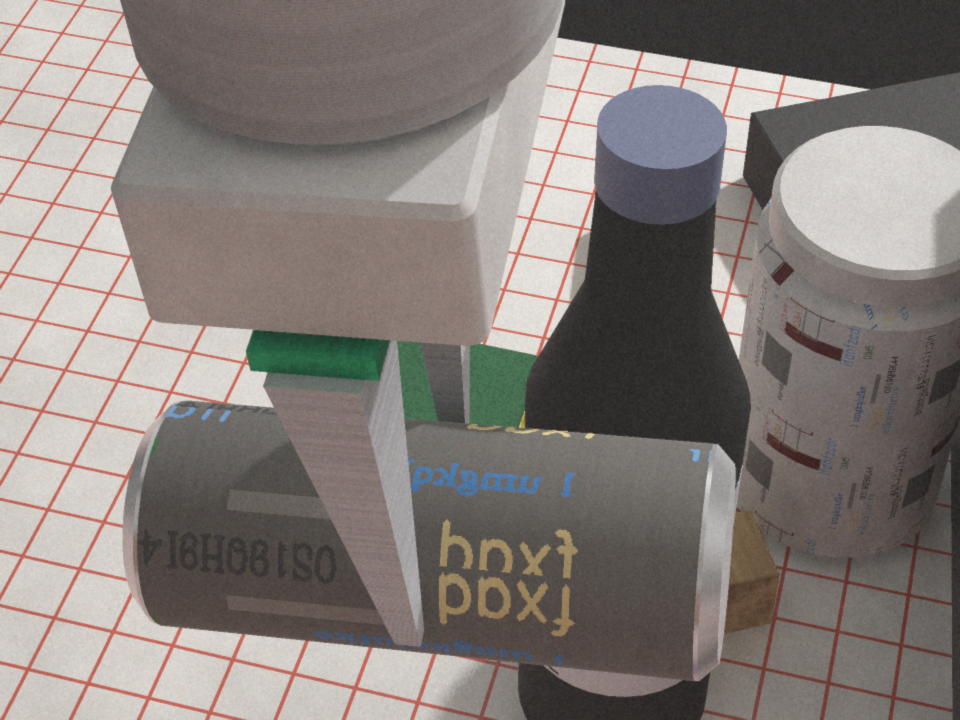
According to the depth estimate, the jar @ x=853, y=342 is 56.8 cm from the camera.
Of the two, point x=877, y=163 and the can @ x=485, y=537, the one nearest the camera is the can @ x=485, y=537.
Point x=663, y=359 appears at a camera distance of 47.6 cm.
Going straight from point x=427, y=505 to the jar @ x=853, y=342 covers 19.6 cm.
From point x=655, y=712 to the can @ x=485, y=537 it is 17.9 cm.
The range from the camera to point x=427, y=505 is 41.8 cm.
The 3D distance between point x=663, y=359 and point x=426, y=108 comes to 18.6 cm.
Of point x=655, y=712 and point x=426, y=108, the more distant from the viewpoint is point x=655, y=712.
